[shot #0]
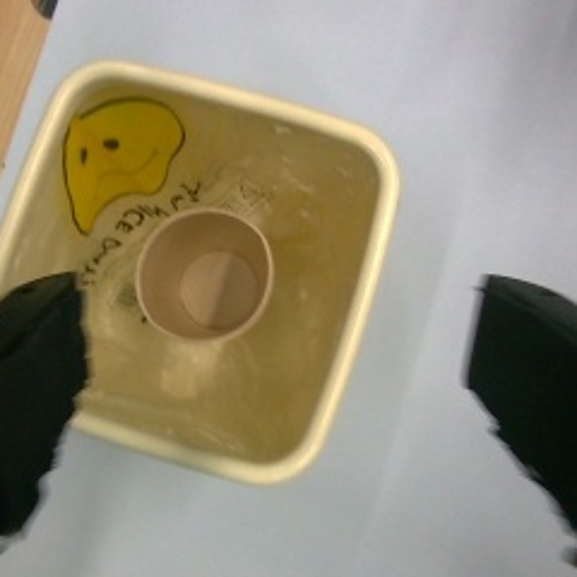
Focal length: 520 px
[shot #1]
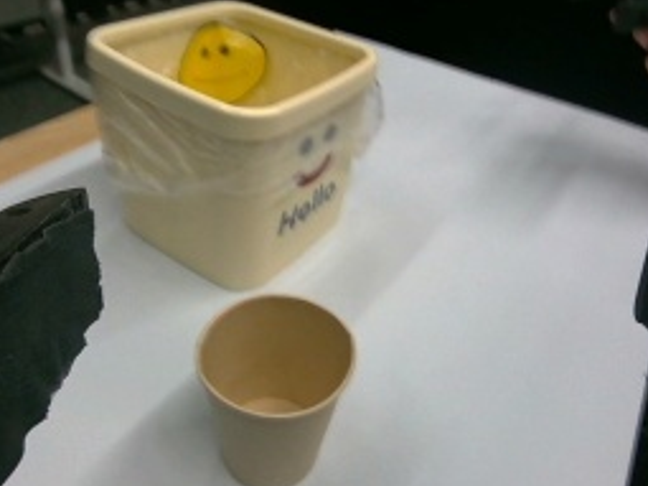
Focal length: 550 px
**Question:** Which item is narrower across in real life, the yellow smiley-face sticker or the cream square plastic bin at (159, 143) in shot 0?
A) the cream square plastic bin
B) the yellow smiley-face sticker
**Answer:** B

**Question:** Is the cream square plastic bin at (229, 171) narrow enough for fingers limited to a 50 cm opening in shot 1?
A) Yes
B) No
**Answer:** A

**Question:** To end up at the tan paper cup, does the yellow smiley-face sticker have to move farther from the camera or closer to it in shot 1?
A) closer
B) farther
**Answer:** A

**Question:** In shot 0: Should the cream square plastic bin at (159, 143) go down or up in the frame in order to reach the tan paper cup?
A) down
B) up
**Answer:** A

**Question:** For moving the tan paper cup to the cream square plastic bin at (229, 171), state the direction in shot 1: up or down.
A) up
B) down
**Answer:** A

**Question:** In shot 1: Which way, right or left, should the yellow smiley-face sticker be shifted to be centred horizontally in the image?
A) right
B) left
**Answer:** A

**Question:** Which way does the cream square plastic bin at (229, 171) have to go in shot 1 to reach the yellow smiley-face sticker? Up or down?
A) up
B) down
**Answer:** A

